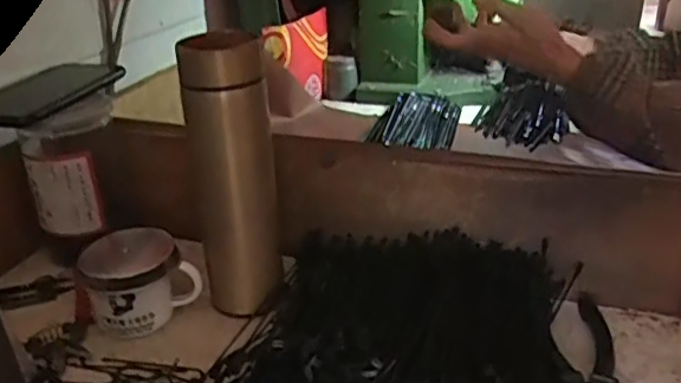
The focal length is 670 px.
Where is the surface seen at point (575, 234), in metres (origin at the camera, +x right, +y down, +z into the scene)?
(0.188, 0.034, 0.536)

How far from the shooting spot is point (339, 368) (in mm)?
409

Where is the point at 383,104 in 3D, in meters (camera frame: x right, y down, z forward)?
(0.065, -0.131, 1.014)

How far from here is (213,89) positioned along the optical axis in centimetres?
47.9

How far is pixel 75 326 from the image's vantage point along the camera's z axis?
0.544 metres

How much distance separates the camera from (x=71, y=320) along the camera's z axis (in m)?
0.550

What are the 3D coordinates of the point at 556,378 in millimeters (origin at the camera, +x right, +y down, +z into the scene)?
(146, 127, 455)

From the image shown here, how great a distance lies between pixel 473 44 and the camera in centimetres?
84.6

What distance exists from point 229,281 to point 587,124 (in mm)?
421

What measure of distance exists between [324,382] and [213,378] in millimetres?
98

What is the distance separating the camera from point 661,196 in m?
0.503

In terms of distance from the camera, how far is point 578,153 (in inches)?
33.00

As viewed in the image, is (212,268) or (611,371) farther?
(212,268)

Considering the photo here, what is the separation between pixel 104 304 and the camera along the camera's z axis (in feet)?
1.708

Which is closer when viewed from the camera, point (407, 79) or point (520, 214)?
point (520, 214)

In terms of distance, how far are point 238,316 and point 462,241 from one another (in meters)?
0.198

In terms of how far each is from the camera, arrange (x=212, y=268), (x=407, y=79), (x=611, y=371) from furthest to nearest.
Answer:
(x=407, y=79), (x=212, y=268), (x=611, y=371)

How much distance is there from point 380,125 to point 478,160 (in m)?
0.402

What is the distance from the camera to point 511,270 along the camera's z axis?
55.3cm

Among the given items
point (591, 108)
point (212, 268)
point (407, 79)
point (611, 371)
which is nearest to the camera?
point (611, 371)

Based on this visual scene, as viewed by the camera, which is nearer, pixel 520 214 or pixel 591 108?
pixel 520 214

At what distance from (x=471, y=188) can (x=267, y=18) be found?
18.90 inches

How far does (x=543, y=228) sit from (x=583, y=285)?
60mm
